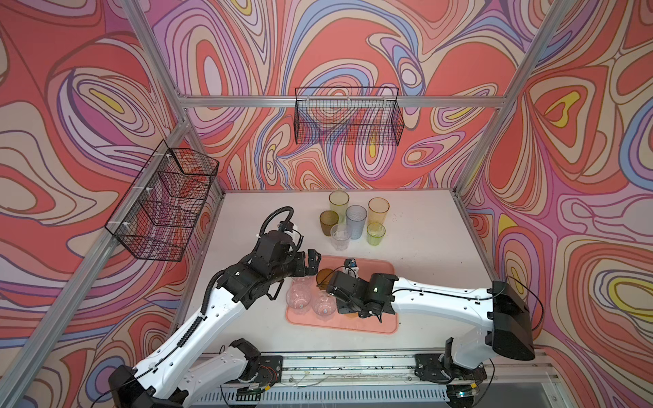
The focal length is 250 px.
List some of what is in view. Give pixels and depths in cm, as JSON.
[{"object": "brown short cup", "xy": [323, 276], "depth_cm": 87.1}, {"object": "olive brown short cup", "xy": [328, 219], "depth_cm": 103.2}, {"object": "green short cup", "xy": [375, 231], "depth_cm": 103.6}, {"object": "tall yellow-green cup", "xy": [338, 200], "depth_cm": 101.3}, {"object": "tall orange cup", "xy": [378, 206], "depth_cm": 99.4}, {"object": "aluminium base rail", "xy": [518, 366], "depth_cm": 77.3}]
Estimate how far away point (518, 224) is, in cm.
87.8
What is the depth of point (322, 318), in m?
0.84
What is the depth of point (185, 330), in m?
0.43
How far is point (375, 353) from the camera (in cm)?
78.2
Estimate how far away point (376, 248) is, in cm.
102.6
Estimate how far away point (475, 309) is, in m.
0.44
